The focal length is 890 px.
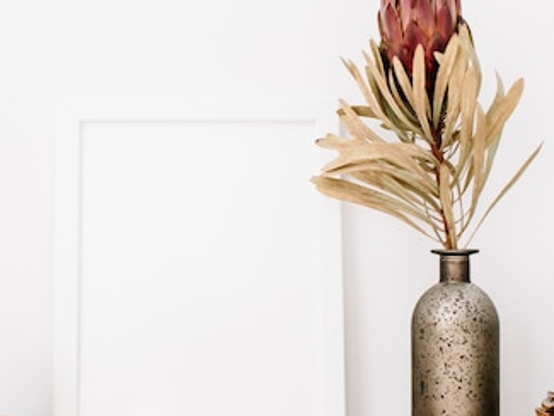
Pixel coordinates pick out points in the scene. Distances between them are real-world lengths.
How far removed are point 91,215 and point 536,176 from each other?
515 mm

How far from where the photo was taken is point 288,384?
0.99m

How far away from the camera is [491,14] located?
1.06 m

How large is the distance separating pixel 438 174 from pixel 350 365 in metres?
0.25

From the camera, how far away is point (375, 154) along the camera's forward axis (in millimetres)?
907

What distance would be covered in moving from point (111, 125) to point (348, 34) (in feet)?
0.97

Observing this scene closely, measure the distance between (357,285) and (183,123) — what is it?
0.89 ft

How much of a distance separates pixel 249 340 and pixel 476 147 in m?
0.32

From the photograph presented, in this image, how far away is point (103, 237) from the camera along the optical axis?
0.99m

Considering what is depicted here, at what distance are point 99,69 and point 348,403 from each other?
48 cm

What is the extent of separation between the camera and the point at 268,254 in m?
1.00

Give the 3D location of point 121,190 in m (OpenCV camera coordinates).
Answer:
(-0.18, -0.02, 1.00)

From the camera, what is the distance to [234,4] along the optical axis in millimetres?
1034

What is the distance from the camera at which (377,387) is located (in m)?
1.02

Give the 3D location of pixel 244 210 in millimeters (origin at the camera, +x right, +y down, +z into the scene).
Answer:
(-37, 3, 1007)

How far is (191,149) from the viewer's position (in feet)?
3.30

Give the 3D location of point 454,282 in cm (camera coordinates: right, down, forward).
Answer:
(18, 8, 93)

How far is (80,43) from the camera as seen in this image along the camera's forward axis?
3.33ft
